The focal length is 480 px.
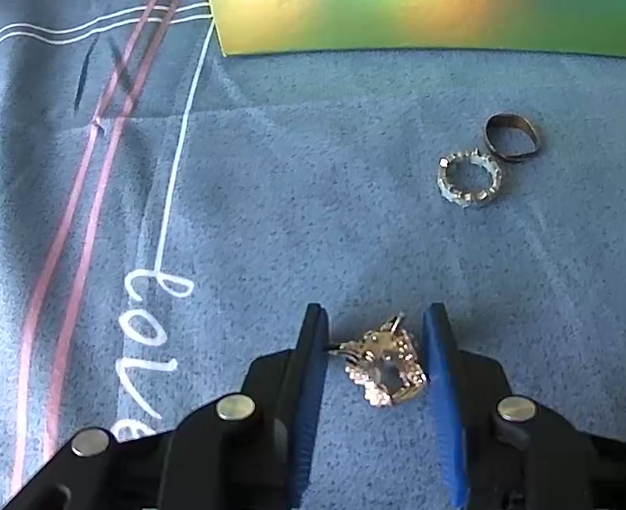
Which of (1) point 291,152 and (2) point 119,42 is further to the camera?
(2) point 119,42

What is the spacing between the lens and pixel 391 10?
0.596 ft

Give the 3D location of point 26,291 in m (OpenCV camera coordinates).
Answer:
(-0.107, 0.016, 0.157)

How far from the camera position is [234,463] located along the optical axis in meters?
0.07

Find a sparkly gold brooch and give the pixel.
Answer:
[383, 365]

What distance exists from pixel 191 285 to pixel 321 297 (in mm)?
42

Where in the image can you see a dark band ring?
(510, 137)

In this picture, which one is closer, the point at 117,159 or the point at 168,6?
the point at 117,159

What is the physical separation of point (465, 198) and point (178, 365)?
0.341 ft

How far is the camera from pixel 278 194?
0.544ft

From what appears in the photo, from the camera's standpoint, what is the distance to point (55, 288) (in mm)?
156

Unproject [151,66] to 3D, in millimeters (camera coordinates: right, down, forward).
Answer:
(-84, -92, 221)

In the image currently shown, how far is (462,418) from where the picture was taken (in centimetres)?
7.8

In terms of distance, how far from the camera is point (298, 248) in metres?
0.15

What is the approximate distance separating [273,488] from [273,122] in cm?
14.6

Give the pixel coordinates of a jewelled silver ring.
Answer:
(466, 178)

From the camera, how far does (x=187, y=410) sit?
130 millimetres

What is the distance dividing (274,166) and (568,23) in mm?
143

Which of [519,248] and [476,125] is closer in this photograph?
[519,248]

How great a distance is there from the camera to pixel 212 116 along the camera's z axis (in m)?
0.19
